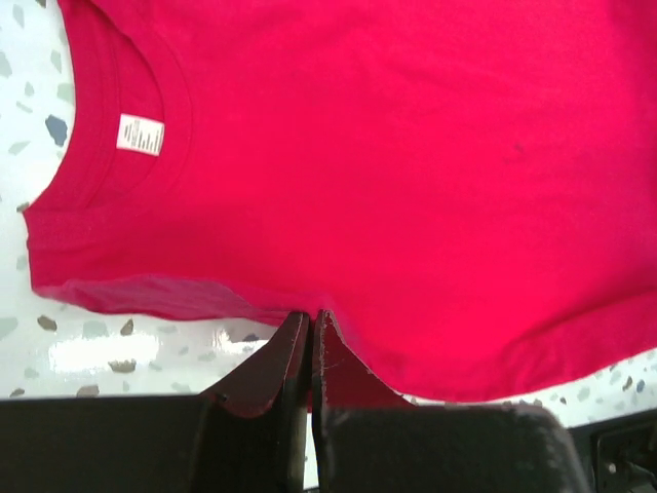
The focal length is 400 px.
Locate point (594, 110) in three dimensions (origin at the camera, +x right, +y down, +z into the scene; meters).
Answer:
(0.289, -0.155, 0.440)

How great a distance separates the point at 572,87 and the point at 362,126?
0.254 meters

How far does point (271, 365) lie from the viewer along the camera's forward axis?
0.297ft

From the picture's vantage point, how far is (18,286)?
27.8 centimetres

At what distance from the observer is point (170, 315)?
0.309m

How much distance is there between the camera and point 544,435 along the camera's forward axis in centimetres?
3.2

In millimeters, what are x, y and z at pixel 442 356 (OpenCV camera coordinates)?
(105, 104, 389)

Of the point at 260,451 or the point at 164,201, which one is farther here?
the point at 164,201

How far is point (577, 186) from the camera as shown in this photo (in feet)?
1.431

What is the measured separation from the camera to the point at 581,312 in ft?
1.440

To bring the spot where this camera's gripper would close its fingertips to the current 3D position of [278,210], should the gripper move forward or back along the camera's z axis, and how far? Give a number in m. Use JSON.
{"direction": "forward", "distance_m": 0.183}

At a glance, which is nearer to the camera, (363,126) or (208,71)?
(208,71)

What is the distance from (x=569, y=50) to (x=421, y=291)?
308 mm

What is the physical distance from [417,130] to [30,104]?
0.304 meters

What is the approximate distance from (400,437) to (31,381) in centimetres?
34.3

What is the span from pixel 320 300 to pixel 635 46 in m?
0.453

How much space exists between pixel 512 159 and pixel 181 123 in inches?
12.45

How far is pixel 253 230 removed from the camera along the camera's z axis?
325 mm

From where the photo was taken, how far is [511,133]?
0.405 metres

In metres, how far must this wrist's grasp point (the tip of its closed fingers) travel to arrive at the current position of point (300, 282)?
0.193

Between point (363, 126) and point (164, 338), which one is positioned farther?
point (363, 126)

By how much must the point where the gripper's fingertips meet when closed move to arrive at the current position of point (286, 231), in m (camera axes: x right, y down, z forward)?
(-0.032, -0.040, 0.187)

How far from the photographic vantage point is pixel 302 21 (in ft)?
1.088

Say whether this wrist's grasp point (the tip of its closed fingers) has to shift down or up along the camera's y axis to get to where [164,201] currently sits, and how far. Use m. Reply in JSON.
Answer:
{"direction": "up", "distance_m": 0.061}

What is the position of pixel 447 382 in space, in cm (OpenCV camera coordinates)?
(10.8, 12.8, 38.4)
